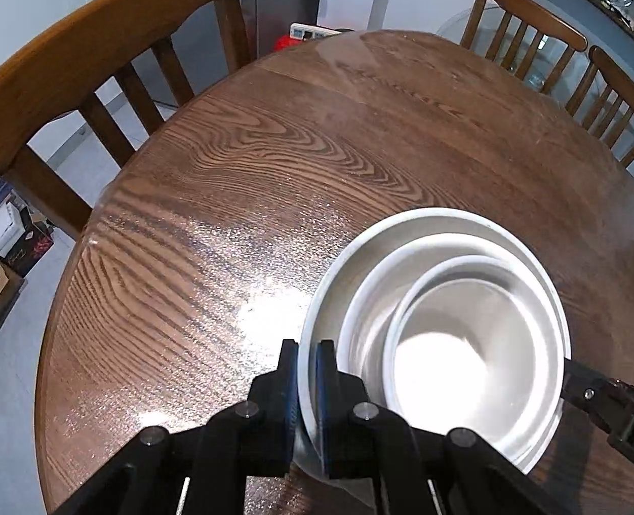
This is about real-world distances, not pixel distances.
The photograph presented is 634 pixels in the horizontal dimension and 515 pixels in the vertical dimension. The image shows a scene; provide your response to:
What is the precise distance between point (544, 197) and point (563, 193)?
0.160 feet

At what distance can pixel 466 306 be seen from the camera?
0.135 meters

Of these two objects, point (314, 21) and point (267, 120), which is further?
point (314, 21)

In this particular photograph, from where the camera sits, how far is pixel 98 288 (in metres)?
0.180

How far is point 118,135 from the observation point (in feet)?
0.931

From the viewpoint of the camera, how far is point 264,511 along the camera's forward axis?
132 mm

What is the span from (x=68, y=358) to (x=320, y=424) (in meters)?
0.189

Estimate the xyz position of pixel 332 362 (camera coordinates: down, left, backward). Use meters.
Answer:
(0.036, -0.005, -0.102)

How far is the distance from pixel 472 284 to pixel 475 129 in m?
0.251

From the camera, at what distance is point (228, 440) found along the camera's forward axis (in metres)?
0.064

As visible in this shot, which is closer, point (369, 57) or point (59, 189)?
point (59, 189)

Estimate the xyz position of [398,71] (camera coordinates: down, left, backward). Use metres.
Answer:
(-0.235, -0.102, -0.332)

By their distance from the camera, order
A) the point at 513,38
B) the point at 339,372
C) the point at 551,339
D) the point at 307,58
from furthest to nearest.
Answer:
the point at 513,38, the point at 307,58, the point at 551,339, the point at 339,372

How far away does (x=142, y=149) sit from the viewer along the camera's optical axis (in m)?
0.239

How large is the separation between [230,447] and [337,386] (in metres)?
0.040

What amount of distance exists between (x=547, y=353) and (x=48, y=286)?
4.554ft

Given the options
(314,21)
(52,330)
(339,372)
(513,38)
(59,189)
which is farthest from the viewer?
(314,21)

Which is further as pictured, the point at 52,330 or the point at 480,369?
the point at 52,330

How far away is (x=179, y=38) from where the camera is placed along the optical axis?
902 millimetres

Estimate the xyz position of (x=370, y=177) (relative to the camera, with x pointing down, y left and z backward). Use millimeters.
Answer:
(-65, -43, -243)

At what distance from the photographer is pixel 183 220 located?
209mm

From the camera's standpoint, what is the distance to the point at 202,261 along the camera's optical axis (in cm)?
19.7

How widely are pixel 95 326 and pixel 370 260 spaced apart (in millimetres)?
182
